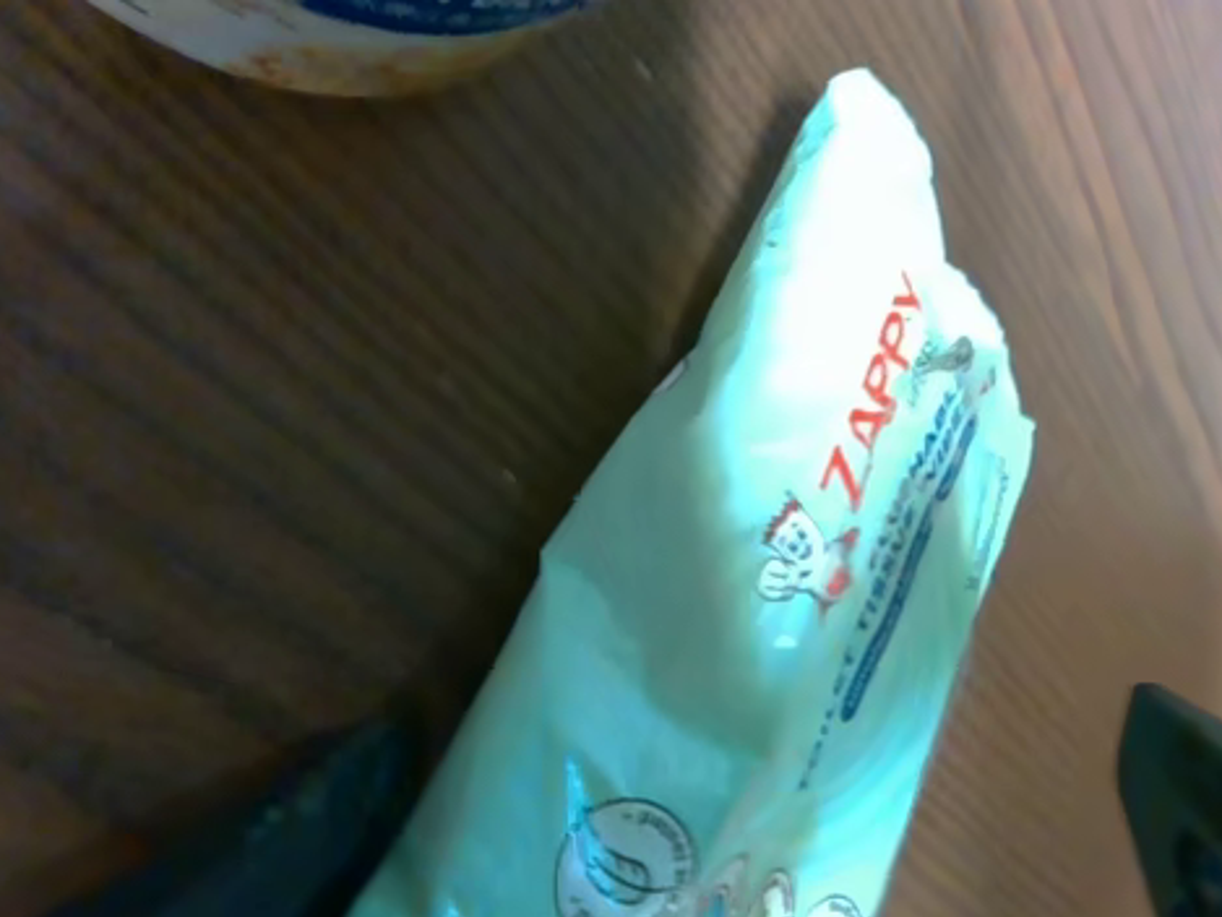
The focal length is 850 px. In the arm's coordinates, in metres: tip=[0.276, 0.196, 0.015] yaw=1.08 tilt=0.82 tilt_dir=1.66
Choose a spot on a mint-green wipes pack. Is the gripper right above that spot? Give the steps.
Mint-green wipes pack: at (798, 574)
Where the gripper would land: (735, 775)
Error right in the picture ~ 0.009 m
Error up in the picture ~ 0.022 m
Picture right, in the arm's axes = (cos(yaw), sin(yaw)) = (cos(1.08), sin(1.08)) = (0.471, 0.882)
Picture up, in the arm's axes = (-sin(yaw), cos(yaw)) = (-0.882, 0.471)
Move = error right * picture right + error up * picture up = 0.009 * (0.471, 0.882) + 0.022 * (-0.882, 0.471) = (-0.015, 0.018) m
Target = tip + move = (0.276, 0.196) + (-0.015, 0.018) = (0.261, 0.214) m
Distance to move = sqrt((-0.015)**2 + 0.018**2) = 0.023 m
Lined up (within 0.02 m)? 0.023 >= 0.02, so no
